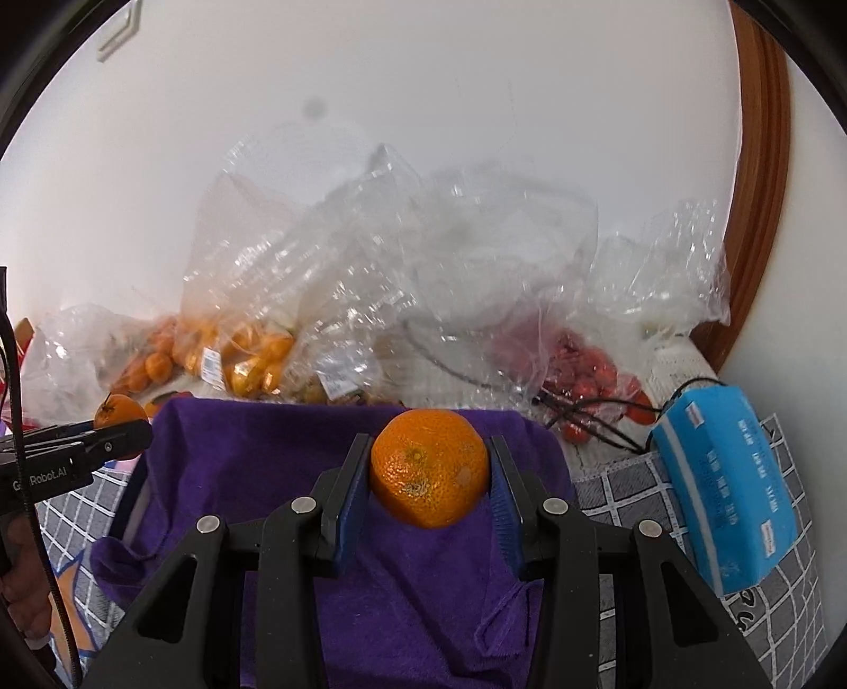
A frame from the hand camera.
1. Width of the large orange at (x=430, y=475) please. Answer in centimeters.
3.8 cm
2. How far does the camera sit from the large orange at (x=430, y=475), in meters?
0.094 m
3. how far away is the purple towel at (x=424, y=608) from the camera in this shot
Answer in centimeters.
15.5 cm
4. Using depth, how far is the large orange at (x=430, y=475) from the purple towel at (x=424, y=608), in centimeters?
12.9 cm
